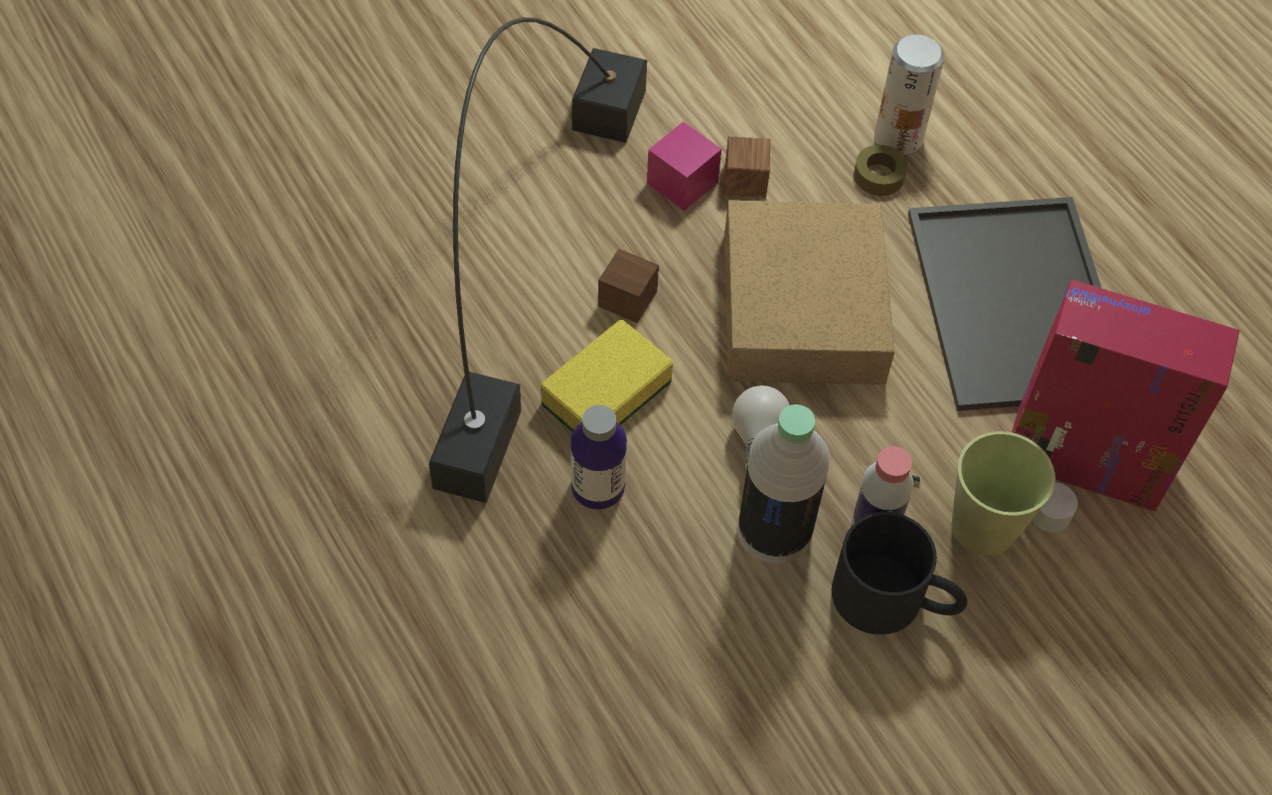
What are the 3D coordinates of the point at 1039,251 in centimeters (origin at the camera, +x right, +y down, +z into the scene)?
(41.8, -15.0, 175.6)

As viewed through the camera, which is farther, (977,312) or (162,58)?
(162,58)

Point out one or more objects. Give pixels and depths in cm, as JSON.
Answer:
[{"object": "bottle", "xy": [885, 484], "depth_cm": 148.7}]

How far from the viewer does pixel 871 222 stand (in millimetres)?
1702

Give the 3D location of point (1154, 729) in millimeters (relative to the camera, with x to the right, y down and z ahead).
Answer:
(450, 289, 1477)

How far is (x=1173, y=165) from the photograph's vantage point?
183.0 centimetres

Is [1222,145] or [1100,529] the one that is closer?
[1100,529]

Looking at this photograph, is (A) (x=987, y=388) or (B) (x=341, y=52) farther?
(B) (x=341, y=52)

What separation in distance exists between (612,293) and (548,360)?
0.092m

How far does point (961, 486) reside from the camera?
149.3 cm

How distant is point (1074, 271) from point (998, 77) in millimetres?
277

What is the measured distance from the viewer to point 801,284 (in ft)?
5.437

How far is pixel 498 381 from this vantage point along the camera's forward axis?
5.229 ft

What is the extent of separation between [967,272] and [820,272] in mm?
175

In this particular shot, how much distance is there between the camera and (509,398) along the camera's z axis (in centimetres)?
158.3

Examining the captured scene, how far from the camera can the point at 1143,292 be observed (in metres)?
1.735

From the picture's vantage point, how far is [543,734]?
1.459m

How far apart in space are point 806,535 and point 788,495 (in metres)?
0.092
